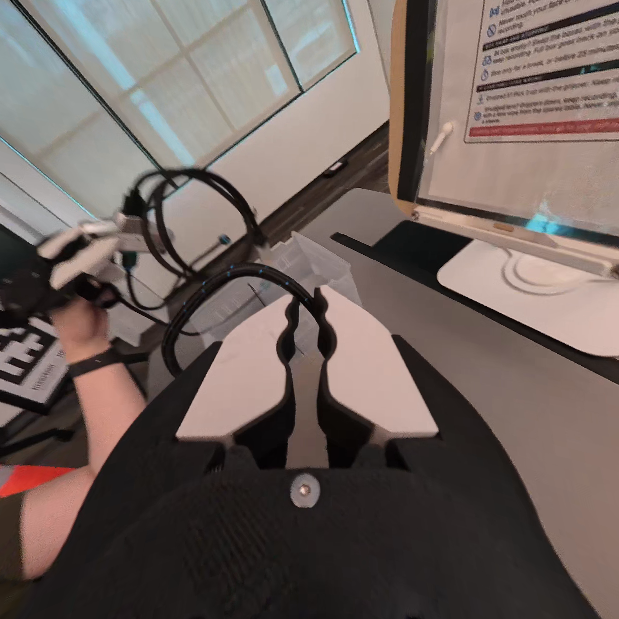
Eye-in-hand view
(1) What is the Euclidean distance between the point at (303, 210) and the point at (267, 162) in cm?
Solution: As the crow flies, the point at (303, 210) to the point at (267, 162) is 61.8 cm.
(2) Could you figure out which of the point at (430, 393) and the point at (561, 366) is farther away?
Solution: Comparing how far the point at (430, 393) and the point at (561, 366) are from the camera, the farther is the point at (561, 366).
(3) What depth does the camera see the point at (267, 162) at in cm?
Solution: Looking through the camera, the point at (267, 162) is about 266.4 cm away.
